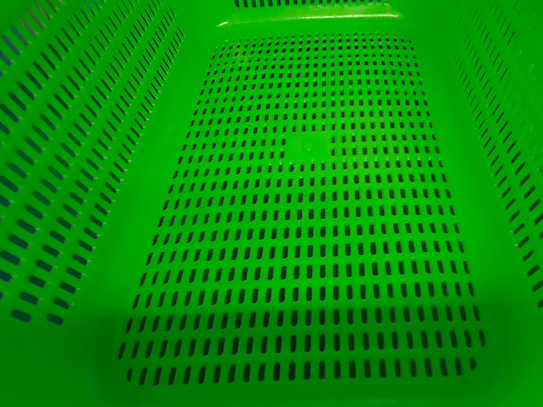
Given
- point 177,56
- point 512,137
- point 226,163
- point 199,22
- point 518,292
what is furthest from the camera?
point 199,22

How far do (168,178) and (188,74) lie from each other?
0.100 m

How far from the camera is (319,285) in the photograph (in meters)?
0.165

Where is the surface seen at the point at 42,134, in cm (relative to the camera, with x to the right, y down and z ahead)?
(-9.8, -2.6, 17.7)

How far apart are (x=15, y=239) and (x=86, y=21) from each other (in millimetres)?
117

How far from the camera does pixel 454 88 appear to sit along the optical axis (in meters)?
0.227

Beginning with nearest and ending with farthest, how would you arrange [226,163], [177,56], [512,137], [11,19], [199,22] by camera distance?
[512,137] < [11,19] < [226,163] < [177,56] < [199,22]

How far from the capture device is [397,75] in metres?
0.263

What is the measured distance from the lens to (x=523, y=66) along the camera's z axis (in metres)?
0.151

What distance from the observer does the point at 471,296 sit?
5.67 inches

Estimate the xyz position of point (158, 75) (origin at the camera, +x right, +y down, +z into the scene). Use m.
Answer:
(-0.074, -0.080, 0.267)

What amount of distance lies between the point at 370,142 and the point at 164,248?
0.464ft

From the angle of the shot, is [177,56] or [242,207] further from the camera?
[177,56]

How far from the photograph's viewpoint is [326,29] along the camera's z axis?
0.316 metres

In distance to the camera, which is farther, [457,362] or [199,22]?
[199,22]

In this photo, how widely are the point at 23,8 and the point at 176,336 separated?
0.148 m

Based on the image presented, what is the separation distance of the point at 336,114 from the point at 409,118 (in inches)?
2.08

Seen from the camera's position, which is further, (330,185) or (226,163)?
(226,163)

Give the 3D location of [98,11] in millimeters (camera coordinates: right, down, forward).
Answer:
(-90, -96, 224)

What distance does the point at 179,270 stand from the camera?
7.42 inches

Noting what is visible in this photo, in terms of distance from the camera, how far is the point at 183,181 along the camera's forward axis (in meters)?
0.230

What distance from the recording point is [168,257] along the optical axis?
7.71 inches
